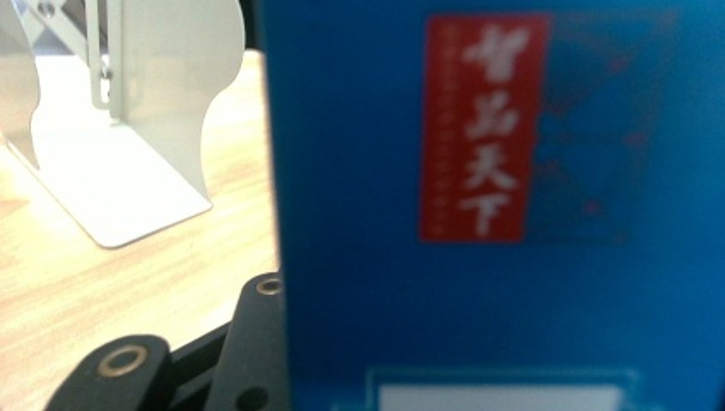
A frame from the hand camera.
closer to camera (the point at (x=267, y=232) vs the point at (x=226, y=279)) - the point at (x=226, y=279)
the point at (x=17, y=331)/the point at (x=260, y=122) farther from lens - the point at (x=260, y=122)
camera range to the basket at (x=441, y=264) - can't see any basket
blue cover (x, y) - (x=513, y=257)
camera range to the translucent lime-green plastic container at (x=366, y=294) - not in frame
